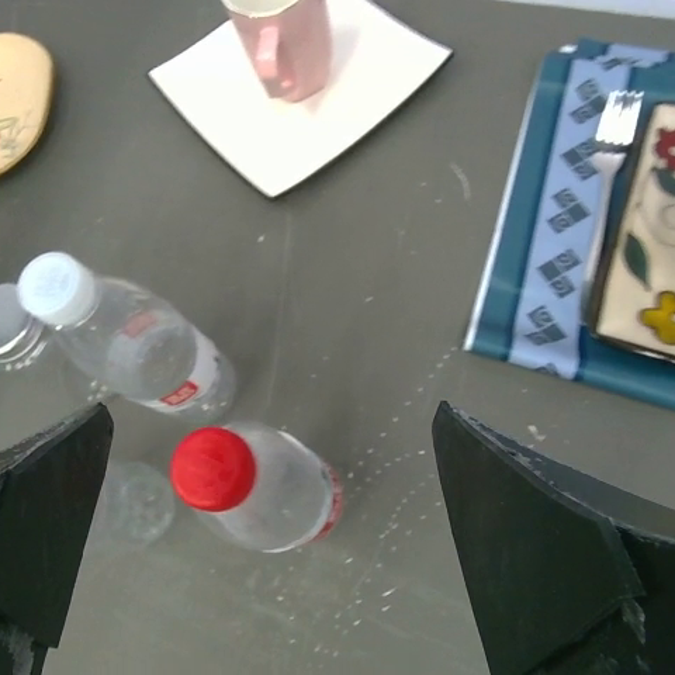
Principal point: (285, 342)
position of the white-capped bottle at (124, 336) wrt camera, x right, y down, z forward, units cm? [-8.5, -0.3, 29.1]
